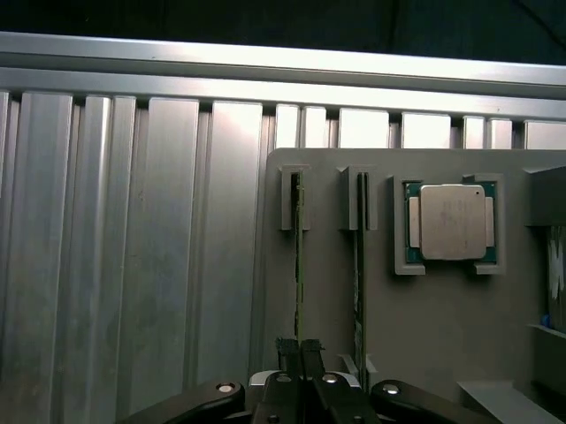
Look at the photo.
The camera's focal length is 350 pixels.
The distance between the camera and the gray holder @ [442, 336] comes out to 8.1 in.
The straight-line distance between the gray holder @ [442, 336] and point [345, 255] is 3.0 in.
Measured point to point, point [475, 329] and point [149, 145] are 9.0 in apart.
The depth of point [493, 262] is 7.8 in.
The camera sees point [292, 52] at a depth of 8.6 in.
